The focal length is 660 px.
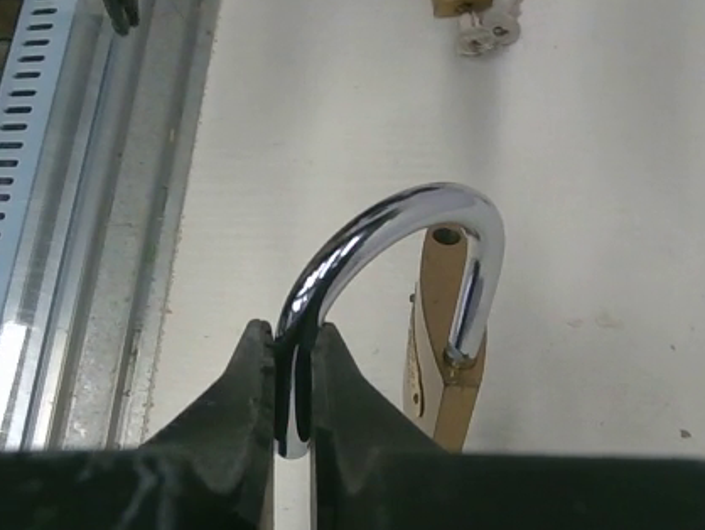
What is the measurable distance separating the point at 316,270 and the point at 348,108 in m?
0.236

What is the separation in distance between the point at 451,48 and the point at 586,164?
0.091 m

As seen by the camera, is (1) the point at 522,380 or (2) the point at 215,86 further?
(2) the point at 215,86

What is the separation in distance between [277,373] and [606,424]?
207mm

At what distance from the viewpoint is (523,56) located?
334 millimetres

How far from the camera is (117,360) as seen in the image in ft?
1.026

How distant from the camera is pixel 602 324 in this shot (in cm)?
29.3

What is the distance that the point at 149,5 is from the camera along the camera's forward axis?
372 millimetres

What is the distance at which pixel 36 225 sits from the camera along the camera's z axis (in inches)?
13.31

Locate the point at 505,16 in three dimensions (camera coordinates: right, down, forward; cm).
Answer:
(7.7, -12.7, 33.8)

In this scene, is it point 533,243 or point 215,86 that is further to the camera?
point 215,86

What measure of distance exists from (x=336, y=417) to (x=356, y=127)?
257 mm

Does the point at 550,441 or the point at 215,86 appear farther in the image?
the point at 215,86

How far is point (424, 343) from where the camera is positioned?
173 millimetres

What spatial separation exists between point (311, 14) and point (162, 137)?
105 mm

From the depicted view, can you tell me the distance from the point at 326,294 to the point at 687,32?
0.970ft

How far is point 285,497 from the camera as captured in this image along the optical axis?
285 millimetres

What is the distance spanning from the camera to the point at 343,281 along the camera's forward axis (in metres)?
0.115

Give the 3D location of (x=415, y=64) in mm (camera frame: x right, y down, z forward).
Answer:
(32, -103, 339)

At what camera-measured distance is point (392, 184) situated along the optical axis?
322mm

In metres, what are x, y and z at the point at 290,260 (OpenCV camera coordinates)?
(-0.030, -0.002, 0.316)

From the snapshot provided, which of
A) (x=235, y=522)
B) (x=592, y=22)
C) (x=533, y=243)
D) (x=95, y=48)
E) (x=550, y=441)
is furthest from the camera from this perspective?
(x=95, y=48)

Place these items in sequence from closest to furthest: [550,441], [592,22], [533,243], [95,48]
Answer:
[550,441], [533,243], [592,22], [95,48]
